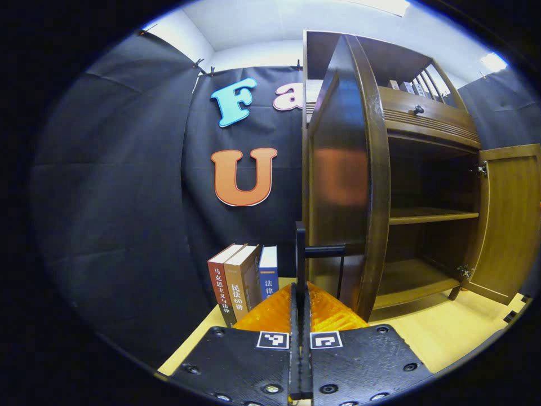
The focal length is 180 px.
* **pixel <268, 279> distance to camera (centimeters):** 35
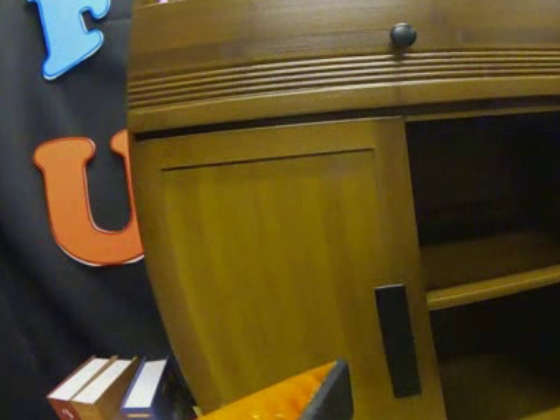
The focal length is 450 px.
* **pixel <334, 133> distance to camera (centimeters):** 40
